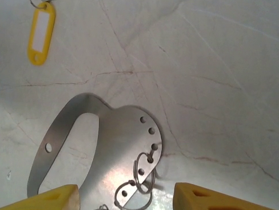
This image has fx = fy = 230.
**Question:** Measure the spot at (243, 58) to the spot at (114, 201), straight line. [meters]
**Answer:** about 0.116 m

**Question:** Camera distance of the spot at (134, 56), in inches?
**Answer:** about 5.5 in

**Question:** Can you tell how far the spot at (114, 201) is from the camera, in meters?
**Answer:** about 0.149 m

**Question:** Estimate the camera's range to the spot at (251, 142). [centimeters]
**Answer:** about 11.3 cm

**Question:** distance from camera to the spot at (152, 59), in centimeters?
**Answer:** about 13.4 cm

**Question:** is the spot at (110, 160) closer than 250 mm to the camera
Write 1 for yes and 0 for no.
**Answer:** 1

